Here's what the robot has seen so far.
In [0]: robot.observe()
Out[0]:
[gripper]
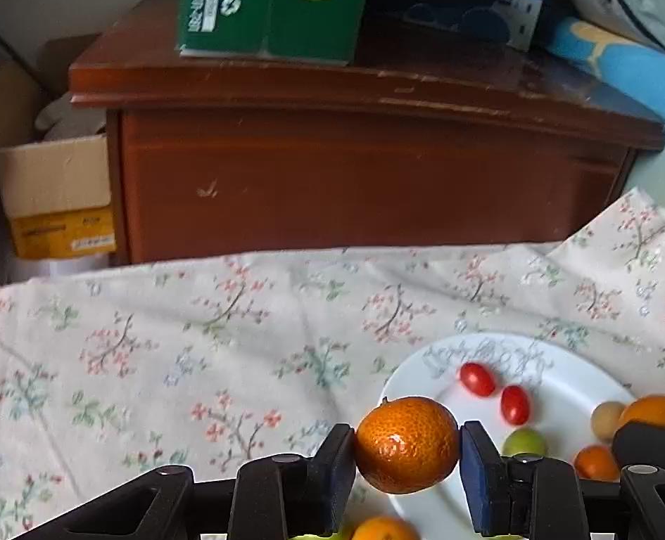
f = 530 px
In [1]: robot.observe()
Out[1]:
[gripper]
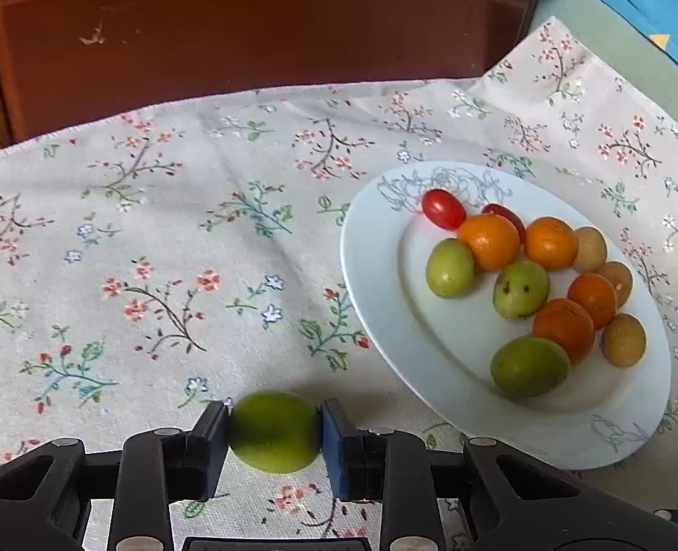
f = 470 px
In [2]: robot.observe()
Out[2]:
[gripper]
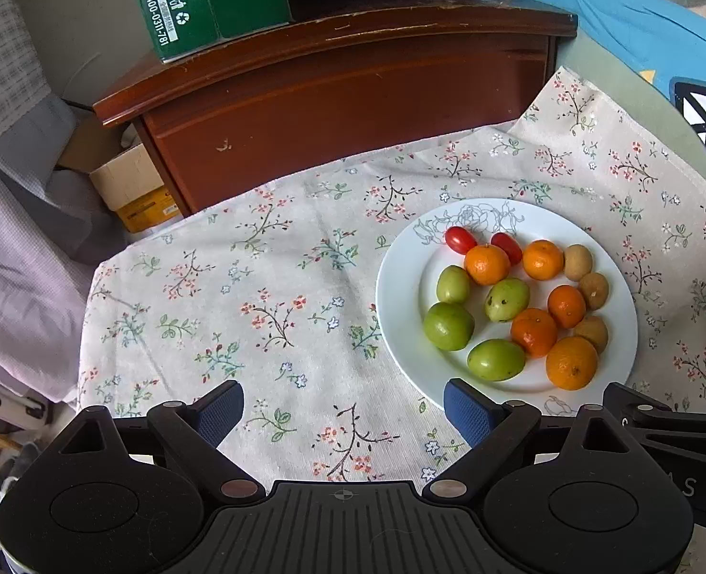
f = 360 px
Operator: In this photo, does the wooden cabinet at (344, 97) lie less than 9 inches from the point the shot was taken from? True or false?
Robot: False
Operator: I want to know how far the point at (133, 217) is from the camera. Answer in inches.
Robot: 18.2
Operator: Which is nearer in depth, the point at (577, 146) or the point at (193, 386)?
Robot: point at (193, 386)
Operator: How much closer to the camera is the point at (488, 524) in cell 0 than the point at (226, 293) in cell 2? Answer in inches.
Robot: 7.8
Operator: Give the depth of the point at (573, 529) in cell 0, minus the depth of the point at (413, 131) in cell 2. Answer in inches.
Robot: -11.4
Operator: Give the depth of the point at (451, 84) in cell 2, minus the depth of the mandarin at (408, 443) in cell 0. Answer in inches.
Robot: 7.2
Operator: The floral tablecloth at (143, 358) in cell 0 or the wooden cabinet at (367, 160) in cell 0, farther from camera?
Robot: wooden cabinet
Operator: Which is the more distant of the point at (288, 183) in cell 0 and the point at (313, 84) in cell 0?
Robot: point at (288, 183) in cell 0
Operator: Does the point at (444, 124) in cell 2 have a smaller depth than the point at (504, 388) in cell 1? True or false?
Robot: False
